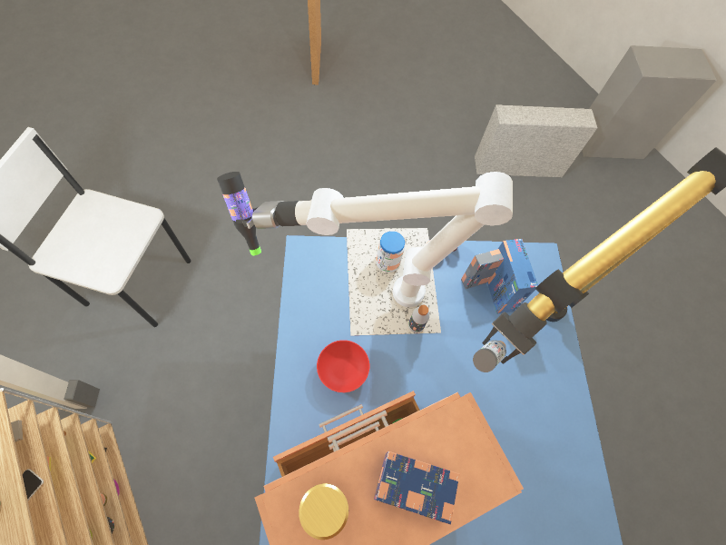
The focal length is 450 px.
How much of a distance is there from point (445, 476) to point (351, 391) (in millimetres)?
590

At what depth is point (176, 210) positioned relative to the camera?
2566 mm

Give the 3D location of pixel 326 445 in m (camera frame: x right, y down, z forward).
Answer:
(-0.102, 0.481, 1.240)

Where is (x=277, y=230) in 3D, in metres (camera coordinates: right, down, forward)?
(-0.490, -0.241, 2.545)

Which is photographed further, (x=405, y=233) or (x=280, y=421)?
(x=405, y=233)

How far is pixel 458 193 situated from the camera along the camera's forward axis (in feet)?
3.251

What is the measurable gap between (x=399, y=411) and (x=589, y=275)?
65.4 centimetres

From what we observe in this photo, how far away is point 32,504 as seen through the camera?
1374 millimetres

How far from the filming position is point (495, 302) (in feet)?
4.867

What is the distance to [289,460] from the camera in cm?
114.2

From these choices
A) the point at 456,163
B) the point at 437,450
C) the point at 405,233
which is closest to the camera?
the point at 437,450

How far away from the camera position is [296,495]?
767mm

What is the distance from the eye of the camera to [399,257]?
57.01 inches

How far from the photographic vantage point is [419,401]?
1.348 meters

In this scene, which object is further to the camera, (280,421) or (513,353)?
(280,421)

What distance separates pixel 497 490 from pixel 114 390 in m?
1.945

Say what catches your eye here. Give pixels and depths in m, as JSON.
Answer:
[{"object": "jar", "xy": [390, 252], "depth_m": 1.405}, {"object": "bowl", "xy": [343, 366], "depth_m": 1.379}, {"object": "box", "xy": [512, 277], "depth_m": 1.342}, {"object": "bottle", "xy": [418, 319], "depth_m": 1.350}]

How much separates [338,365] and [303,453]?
0.296m
